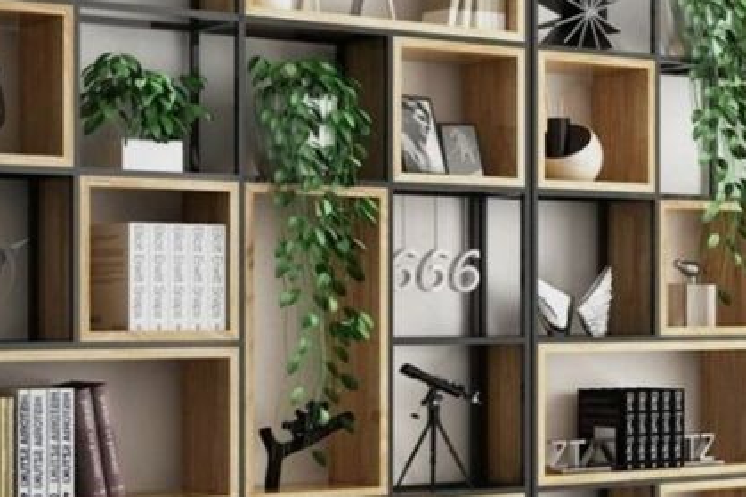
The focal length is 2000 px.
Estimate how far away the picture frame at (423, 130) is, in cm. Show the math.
Opposite edges: (419, 95), (425, 174)
Real size ≈ 20.4 cm
Apparent size = √((425 - 419)² + (174 - 95)²) = 79 px
Distance = focal length · real size / apparent size = 2000 · 20.4 / 79 = 516.5 cm
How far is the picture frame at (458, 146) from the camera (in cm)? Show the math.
Opposite edges: (456, 123), (465, 176)
Real size ≈ 14.2 cm
Apparent size = √((465 - 456)² + (176 - 123)²) = 54 px
Distance = focal length · real size / apparent size = 2000 · 14.2 / 54 = 525.9 cm
